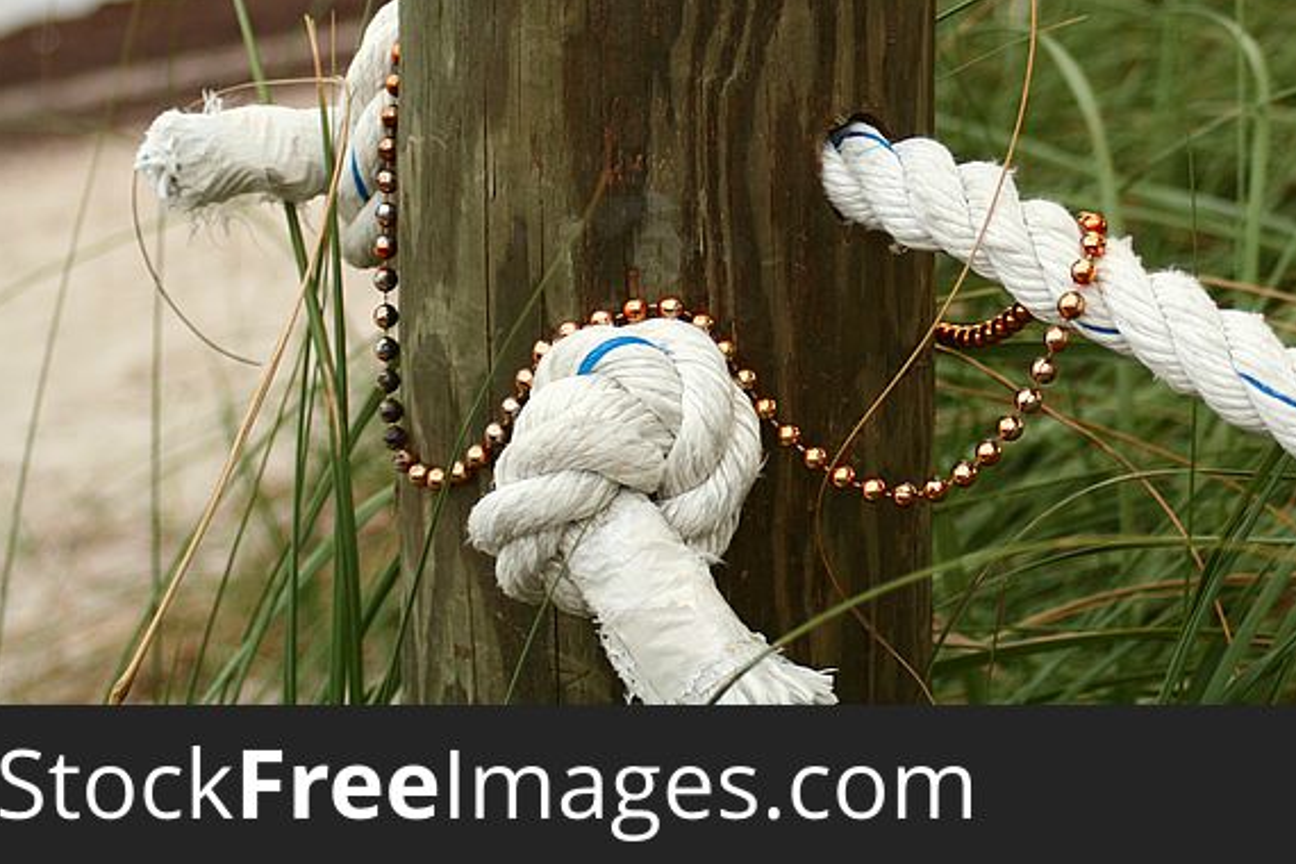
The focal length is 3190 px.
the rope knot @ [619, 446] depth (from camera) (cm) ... 87
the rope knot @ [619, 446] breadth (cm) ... 8
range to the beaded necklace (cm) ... 91
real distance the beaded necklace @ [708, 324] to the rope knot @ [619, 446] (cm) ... 5
